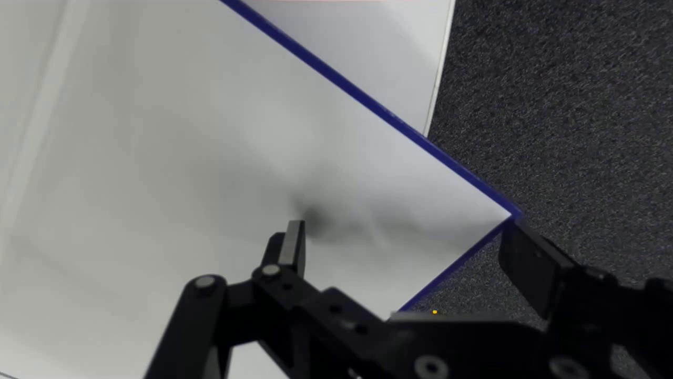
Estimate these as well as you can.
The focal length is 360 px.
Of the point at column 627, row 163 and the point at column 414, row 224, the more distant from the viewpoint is the point at column 627, row 163.
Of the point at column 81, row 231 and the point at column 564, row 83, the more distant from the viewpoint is the point at column 564, row 83.
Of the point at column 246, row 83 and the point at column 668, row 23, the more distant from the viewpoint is the point at column 668, row 23.
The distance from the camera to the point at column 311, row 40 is 14.5 cm.
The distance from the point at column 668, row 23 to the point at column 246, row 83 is 97.4 cm.
